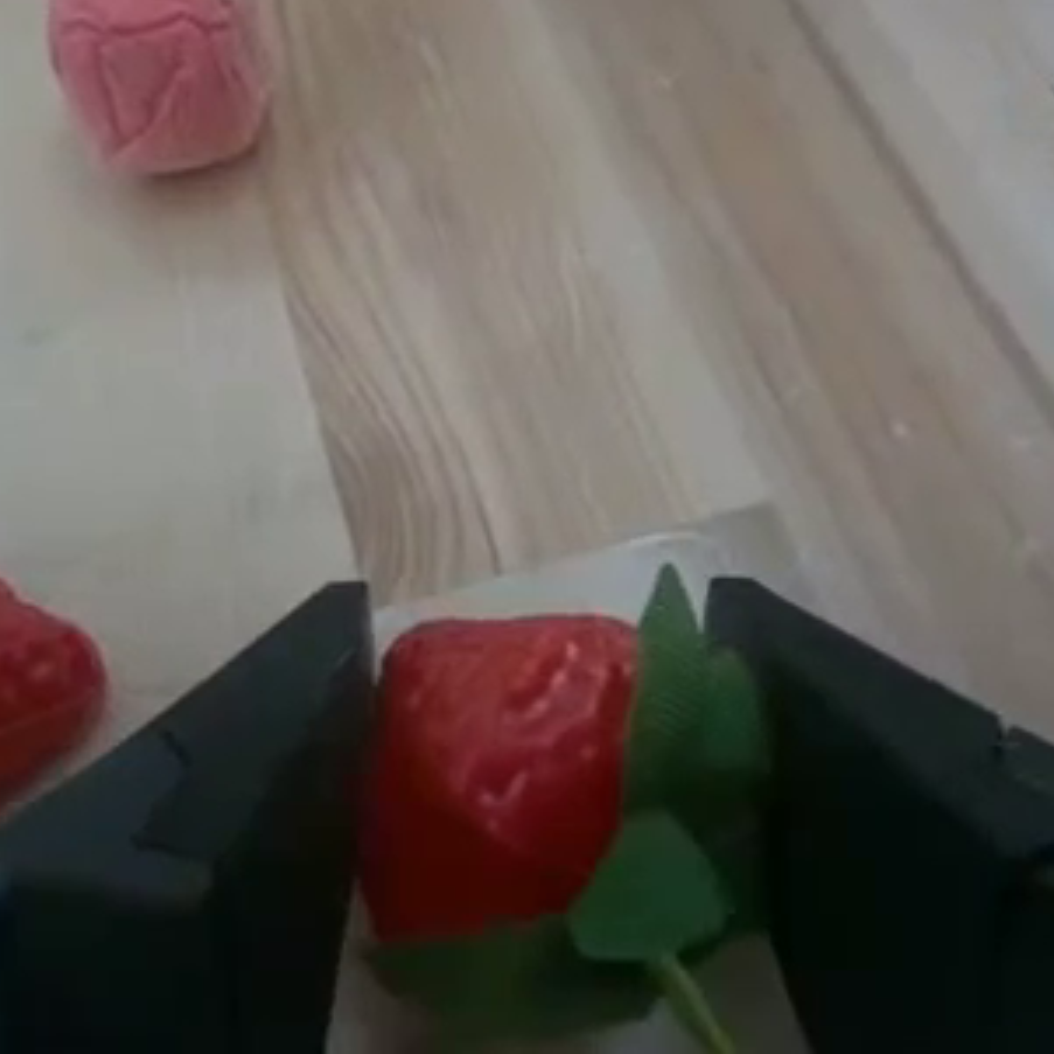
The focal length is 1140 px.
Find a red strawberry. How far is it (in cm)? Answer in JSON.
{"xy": [491, 786], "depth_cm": 8.4}
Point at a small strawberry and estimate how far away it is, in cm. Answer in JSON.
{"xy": [572, 740], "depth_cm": 8.5}
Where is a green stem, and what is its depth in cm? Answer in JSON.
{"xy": [681, 989], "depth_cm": 9.1}
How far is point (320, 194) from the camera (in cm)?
14.2
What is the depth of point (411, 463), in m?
0.12
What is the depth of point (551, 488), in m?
0.12
